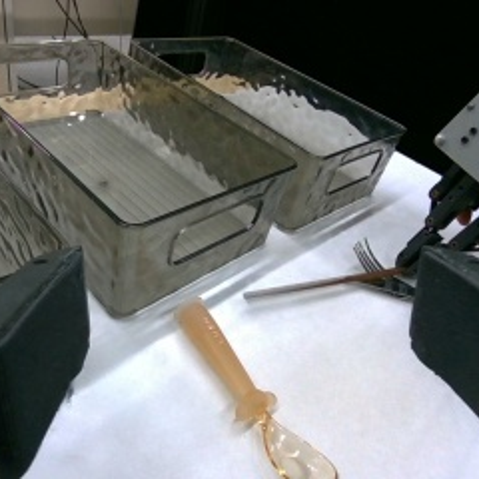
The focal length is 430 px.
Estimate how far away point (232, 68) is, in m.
0.553
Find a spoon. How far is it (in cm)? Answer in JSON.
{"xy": [296, 454], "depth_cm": 22.5}
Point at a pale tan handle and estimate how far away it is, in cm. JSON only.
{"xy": [200, 328], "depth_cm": 26.0}
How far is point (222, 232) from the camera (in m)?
0.354
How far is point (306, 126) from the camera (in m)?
0.502
